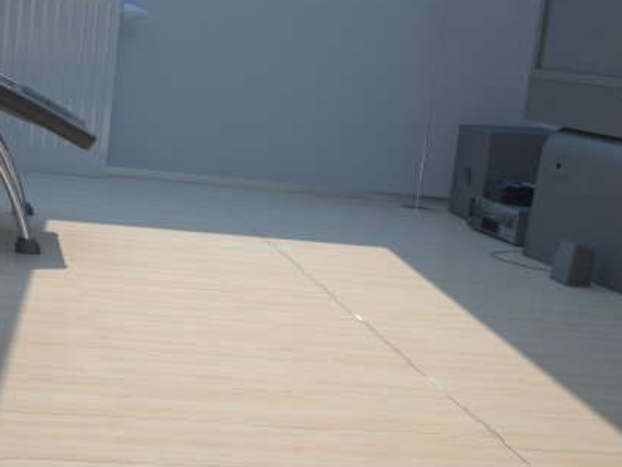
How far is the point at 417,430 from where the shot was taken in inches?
96.8

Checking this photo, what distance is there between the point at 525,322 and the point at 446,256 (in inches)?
43.3

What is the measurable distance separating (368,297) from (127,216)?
135cm

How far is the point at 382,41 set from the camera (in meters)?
6.24

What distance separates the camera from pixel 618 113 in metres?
4.55

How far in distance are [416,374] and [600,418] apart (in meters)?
0.41

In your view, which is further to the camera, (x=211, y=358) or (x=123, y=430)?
(x=211, y=358)

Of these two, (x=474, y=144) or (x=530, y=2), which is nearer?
(x=474, y=144)

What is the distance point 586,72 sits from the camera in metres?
4.80

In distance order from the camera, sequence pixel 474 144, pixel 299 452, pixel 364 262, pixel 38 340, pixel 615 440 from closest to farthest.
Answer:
pixel 299 452 < pixel 615 440 < pixel 38 340 < pixel 364 262 < pixel 474 144

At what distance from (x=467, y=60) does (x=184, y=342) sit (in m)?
3.71

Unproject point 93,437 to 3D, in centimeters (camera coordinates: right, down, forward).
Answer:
(-36, 34, 217)

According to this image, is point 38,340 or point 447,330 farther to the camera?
point 447,330

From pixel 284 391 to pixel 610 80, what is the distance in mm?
2415

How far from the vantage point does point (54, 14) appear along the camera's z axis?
5759mm

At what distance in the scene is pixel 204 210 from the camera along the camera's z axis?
5228mm

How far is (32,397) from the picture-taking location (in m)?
2.36

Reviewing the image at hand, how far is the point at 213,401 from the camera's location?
97.6 inches

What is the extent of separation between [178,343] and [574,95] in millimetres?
2397

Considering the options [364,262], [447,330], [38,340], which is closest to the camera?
[38,340]

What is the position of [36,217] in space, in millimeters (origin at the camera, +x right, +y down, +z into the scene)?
(-937, -53, 4508)

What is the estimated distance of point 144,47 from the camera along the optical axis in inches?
236

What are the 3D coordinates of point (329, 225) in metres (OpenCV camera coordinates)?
(0.07, -0.03, 5.23)
